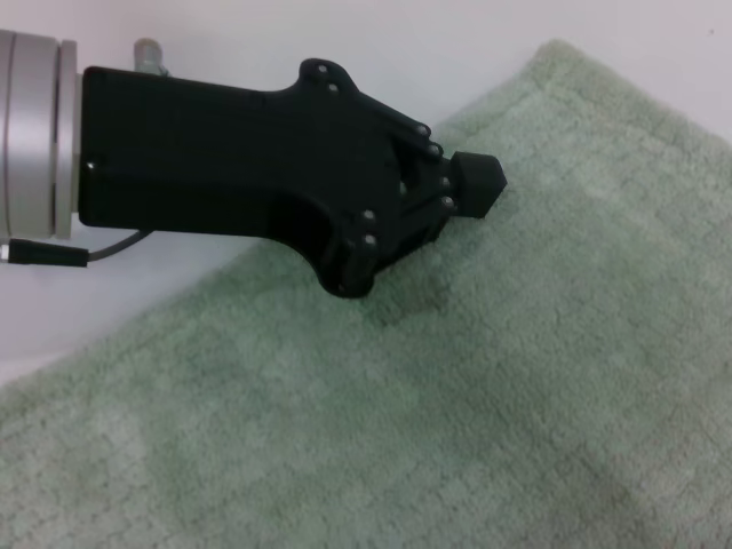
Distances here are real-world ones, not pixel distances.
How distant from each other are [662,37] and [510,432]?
218 millimetres

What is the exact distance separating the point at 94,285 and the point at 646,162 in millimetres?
225

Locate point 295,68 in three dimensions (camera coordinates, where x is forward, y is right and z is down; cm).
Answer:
(33.8, -3.8, -10.1)

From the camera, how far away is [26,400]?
0.786 ft

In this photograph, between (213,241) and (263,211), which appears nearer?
(263,211)

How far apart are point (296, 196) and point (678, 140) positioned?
17.5 centimetres

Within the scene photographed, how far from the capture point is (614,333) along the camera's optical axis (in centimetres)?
24.6

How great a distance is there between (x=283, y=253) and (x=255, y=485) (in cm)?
8.9

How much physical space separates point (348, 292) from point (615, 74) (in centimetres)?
17.5

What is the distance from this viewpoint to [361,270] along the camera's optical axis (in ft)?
0.694

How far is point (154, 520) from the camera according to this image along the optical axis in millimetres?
217

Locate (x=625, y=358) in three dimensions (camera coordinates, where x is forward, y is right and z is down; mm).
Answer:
(240, 87, 28)

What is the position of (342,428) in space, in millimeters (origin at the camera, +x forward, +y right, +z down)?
(231, -10, 51)

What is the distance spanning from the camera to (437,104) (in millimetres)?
318

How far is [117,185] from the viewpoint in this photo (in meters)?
0.189

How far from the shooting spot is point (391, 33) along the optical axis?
34.7cm

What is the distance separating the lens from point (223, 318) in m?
0.255

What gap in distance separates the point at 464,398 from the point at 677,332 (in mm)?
79

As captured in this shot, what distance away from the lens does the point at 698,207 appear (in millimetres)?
274

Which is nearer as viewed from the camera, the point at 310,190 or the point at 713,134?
the point at 310,190

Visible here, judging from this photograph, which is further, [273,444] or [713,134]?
[713,134]
